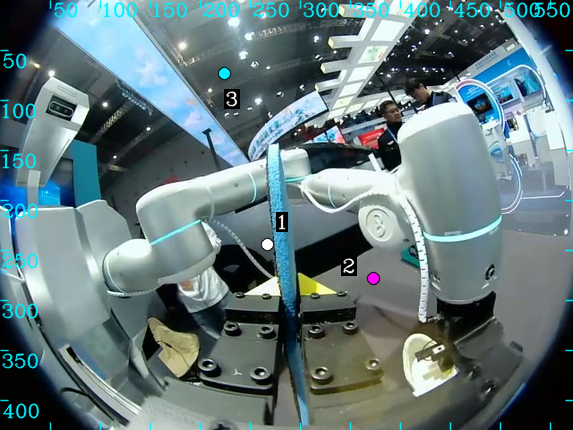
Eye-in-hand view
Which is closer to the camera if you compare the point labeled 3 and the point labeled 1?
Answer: The point labeled 1 is closest.
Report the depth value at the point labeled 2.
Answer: It's roughly 0.68 meters from the lens.
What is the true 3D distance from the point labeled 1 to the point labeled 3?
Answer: About 4.77 meters, straight-line.
